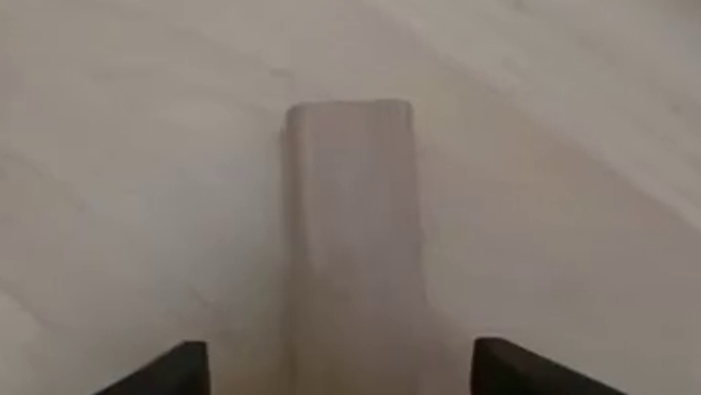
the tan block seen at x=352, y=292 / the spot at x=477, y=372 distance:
36 millimeters
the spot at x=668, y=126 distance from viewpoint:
154 millimeters
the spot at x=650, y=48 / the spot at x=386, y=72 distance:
62 millimeters
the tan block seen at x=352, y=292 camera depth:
135 millimeters
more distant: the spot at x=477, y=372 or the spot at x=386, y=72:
The spot at x=386, y=72
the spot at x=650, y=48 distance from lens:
158 millimeters
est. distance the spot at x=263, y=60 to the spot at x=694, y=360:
114 millimeters
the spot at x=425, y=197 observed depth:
142 millimeters
